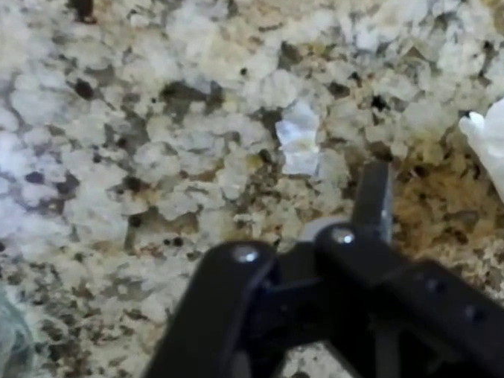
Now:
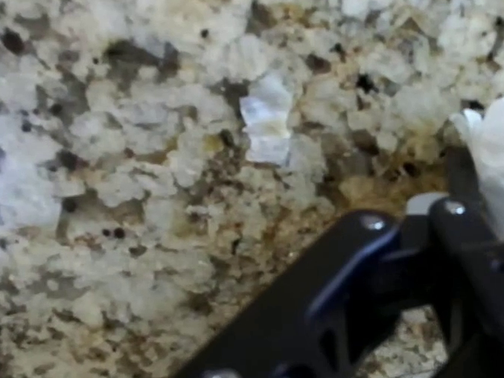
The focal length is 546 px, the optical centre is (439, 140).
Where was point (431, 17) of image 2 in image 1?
[430, 45]
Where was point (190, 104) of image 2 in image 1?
[234, 130]
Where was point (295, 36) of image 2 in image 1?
[318, 68]
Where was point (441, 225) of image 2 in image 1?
on the gripper
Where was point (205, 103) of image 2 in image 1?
[246, 128]
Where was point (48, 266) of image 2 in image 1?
[118, 273]
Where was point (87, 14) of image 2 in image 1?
[145, 62]
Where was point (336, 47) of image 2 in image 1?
[353, 75]
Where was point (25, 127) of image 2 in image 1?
[96, 159]
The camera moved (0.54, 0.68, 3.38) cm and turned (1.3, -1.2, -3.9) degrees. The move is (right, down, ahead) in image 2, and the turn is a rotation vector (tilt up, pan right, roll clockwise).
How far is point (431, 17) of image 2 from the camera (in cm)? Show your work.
In image 1: (430, 45)
Lens distortion: small
Without the rotation = (430, 45) rotated by (-1.3, 1.2, 3.9) degrees = (447, 58)
Parallax in y = 58 - 17 = 41 px
Pixels from centre = 58 - 140 = -82 px
Depth = (focal length * move down - pixels from centre * move ahead) / parallax = (546 * 0.68 - (-82) * 3.38) / 41 = (371.28 - (-277.16)) / 41 = 648.44 / 41 = 15.8 cm
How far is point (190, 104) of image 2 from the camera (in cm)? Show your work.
In image 1: (234, 130)
Lens distortion: small
Without the rotation = (234, 130) rotated by (-1.3, 1.2, 3.9) degrees = (248, 129)
Parallax in x = 248 - 190 = 58 px
Pixels from centre = 248 - 439 = -191 px
Depth = (focal length * move right - pixels from centre * move ahead) / parallax = (546 * 0.54 - (-191) * 3.38) / 58 = (294.84 - (-645.58)) / 58 = 940.42 / 58 = 16.2 cm
